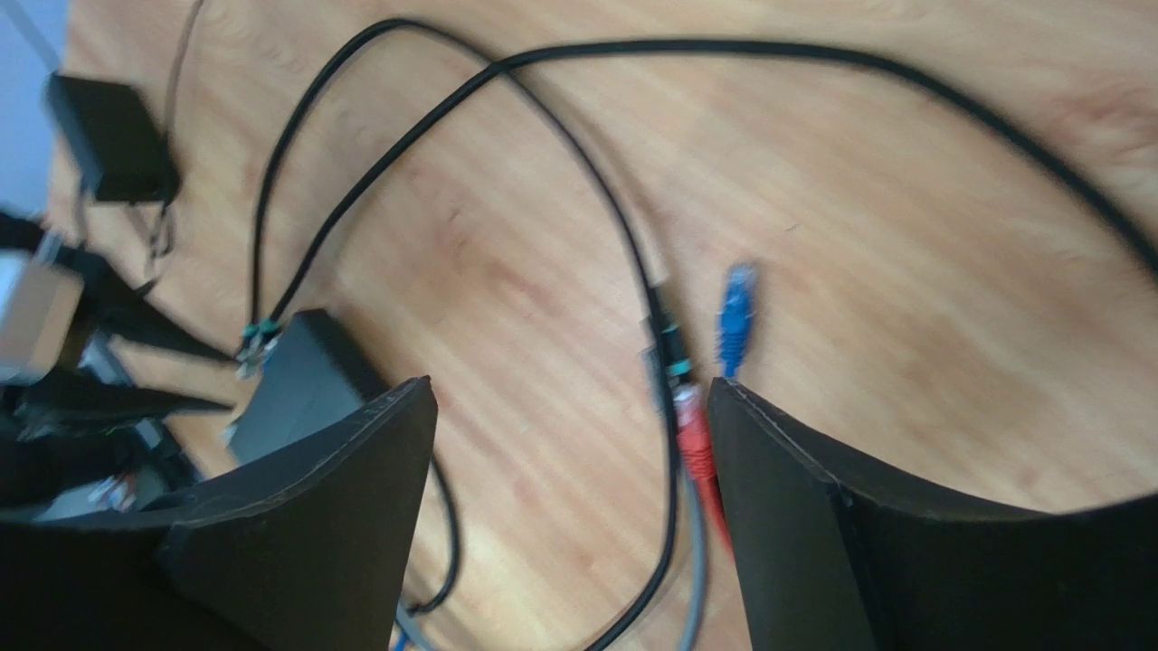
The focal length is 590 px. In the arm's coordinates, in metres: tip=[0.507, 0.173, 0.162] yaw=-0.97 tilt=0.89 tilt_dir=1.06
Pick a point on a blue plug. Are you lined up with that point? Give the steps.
Blue plug: pixel (737, 310)
Spot straight below the gripper: (717, 331)
Offset right in the image: about 0.011 m
Offset up in the image: about 0.011 m
Image right, in the arm's axes = (cos(yaw), sin(yaw)) = (cos(-0.97), sin(-0.97)) = (0.565, -0.825)
Image up, in the arm's axes = (-sin(yaw), cos(yaw)) = (0.825, 0.565)
Move = offset right * image right + offset up * image up = 0.011 * (0.565, -0.825) + 0.011 * (0.825, 0.565) = (0.015, -0.003) m
Goal = tip + move = (0.507, 0.173) + (0.015, -0.003) = (0.522, 0.170) m
Distance to move = sqrt(0.015^2 + (-0.003)^2) = 0.015 m
Lined up (within 0.02 m)? 0.015 < 0.02, so yes
